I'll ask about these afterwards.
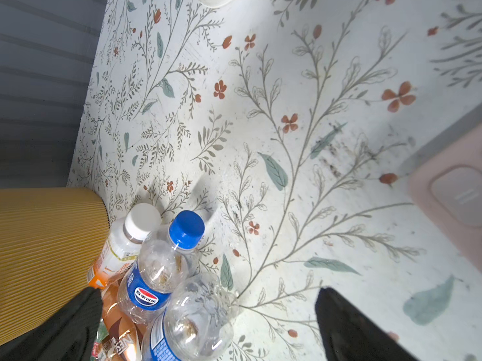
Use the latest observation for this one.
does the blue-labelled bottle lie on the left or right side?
Left.

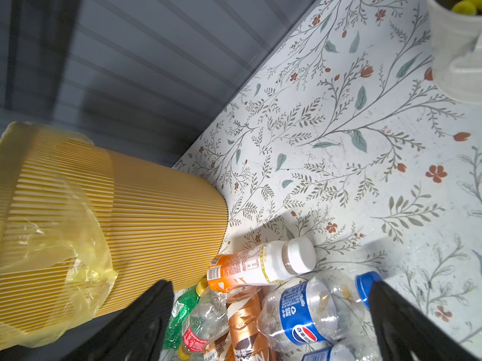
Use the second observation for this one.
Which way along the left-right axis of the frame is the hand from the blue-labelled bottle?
Left.

